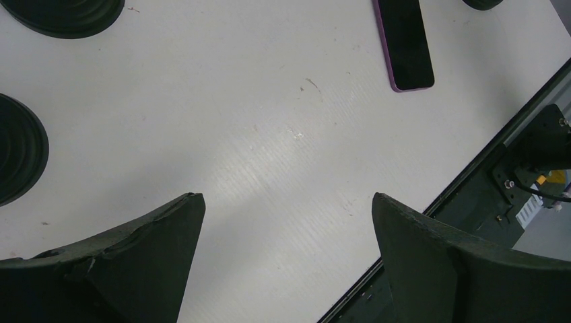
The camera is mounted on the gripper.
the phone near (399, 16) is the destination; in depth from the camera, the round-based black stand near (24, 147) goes farther
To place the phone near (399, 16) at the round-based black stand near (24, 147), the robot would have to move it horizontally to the left in the image.
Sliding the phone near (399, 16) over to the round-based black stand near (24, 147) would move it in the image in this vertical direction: down.
